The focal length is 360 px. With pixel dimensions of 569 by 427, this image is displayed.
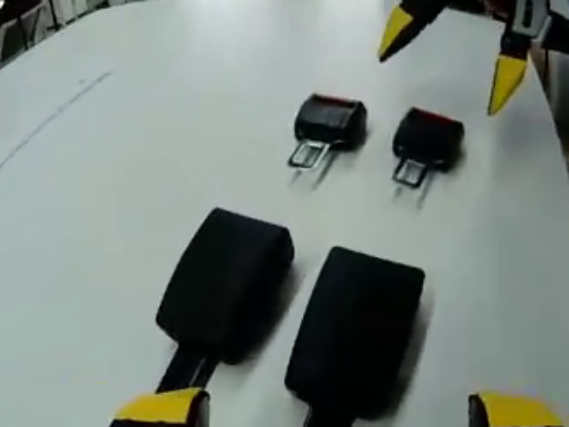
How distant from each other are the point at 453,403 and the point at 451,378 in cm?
1.4

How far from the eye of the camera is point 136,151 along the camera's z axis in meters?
0.31

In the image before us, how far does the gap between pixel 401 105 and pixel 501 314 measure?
22.1 cm

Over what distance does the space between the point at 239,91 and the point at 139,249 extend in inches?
8.04

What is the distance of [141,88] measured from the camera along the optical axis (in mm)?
399

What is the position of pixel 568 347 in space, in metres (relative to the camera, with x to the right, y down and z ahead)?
(0.163, 0.079, 0.154)

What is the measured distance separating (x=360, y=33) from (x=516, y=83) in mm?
286

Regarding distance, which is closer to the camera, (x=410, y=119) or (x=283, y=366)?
(x=283, y=366)

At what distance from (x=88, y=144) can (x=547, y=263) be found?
411 mm

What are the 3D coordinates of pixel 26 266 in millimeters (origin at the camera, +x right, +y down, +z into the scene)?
(-204, 40, 230)

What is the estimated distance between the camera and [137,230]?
245 mm

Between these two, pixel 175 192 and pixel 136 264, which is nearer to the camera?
pixel 136 264

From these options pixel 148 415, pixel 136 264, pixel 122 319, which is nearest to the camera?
pixel 148 415

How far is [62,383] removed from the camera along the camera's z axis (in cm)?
17.0

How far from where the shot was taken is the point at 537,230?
0.21 meters

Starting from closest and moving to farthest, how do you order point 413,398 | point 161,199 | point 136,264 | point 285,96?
point 413,398, point 136,264, point 161,199, point 285,96

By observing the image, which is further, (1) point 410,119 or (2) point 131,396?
(1) point 410,119

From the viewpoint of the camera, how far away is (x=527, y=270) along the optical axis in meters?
0.19

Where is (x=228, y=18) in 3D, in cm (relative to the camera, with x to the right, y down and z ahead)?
(-10.4, -33.3, 55.7)

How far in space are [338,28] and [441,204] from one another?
36.3 centimetres

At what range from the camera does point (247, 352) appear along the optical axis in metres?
0.18

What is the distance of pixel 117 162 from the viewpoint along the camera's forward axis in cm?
30.2

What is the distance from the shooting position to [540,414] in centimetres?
7.1
